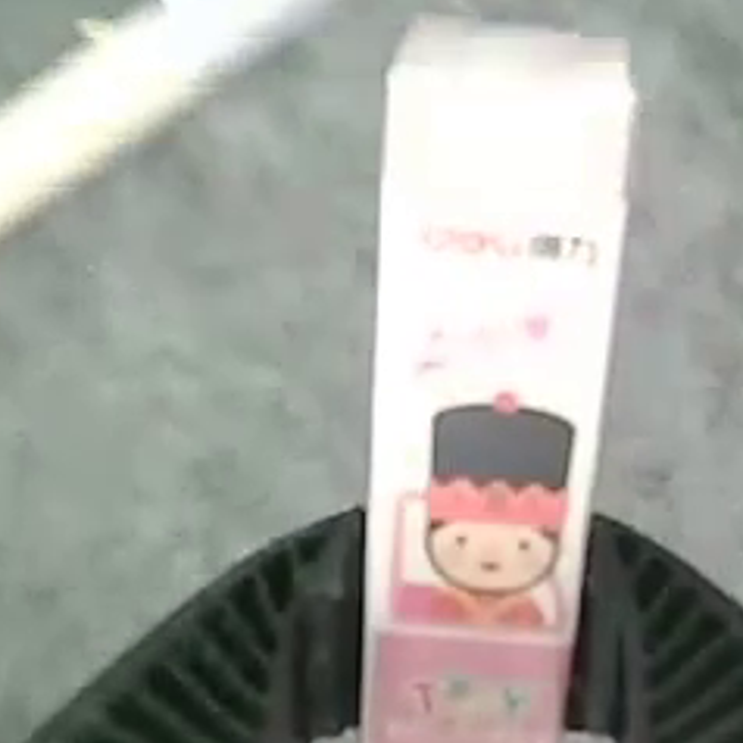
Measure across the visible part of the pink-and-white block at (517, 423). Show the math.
Actual size ≈ 1.8 cm
Endpoints: (371, 413), (598, 430)
Apparent size = √((598 − 371)² + (430 − 413)²) = 228 px
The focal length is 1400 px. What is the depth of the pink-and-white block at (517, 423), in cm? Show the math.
Depth = focal length × actual size / apparent size = 1400 × 1.8 / 228 = 11.1 cm
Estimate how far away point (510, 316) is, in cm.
10.5
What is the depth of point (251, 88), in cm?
21.9
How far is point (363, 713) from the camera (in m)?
0.118
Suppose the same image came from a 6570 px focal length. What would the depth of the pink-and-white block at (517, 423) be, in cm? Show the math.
Depth = focal length × actual size / apparent size = 6570 × 1.8 / 228 = 51.9 cm
